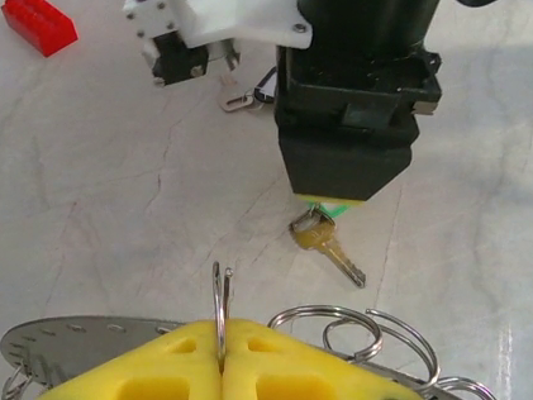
The along-axis distance from the fingertips to the small red block works out to 13.1 inches.
Taken left-right from the claw, the small red block is located 5.6 inches to the left.
